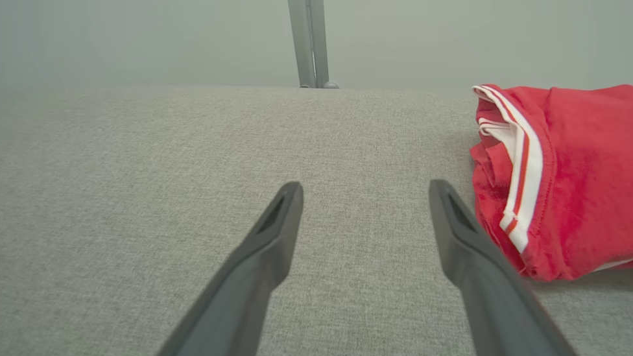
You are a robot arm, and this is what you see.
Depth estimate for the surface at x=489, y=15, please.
The z-distance from the camera to the surface at x=489, y=15 is 0.567 metres.

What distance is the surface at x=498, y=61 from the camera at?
The camera sees the surface at x=498, y=61 at a depth of 0.616 metres.

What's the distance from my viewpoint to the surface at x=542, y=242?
In this image, the depth of the surface at x=542, y=242 is roughly 0.163 metres.

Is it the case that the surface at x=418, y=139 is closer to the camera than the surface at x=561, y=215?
no

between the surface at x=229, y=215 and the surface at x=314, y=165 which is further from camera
Looking at the surface at x=229, y=215 and the surface at x=314, y=165, the one further back is the surface at x=314, y=165.

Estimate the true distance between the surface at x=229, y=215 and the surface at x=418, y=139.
The surface at x=418, y=139 lies at a distance from the surface at x=229, y=215 of about 0.183 metres.

